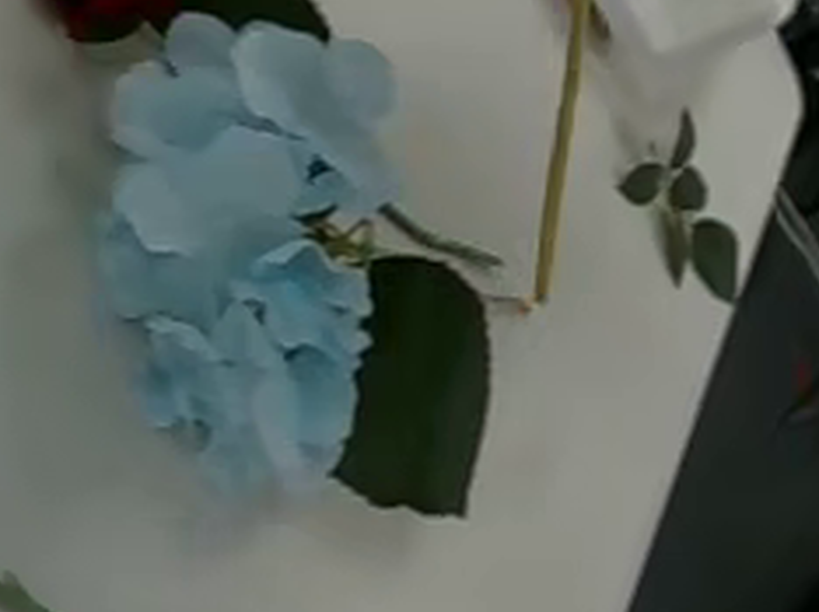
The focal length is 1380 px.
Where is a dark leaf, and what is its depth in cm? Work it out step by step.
Location: (425, 389)
Opposite edges: (401, 505), (442, 268)
Size in pixels = √((442 − 401)² + (505 − 268)²) = 241 px
Physical size ≈ 8.9 cm
Distance from the camera = focal length × physical size / size in pixels = 1380 × 8.9 / 241 = 51.0 cm
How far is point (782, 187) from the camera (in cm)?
334.0
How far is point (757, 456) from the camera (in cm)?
283.3
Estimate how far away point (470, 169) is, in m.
0.732
